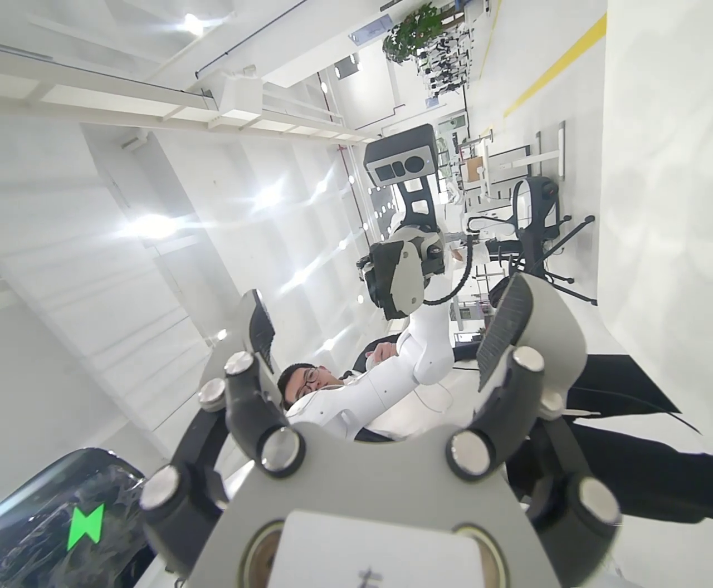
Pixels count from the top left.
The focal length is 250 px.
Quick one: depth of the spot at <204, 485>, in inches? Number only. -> 2.5
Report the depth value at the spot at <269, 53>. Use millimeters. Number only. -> 4347
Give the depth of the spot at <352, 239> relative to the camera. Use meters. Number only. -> 7.141
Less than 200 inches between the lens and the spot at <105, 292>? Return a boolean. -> true
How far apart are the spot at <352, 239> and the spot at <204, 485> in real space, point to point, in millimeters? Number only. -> 7188
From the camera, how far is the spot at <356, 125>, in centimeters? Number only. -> 694.5
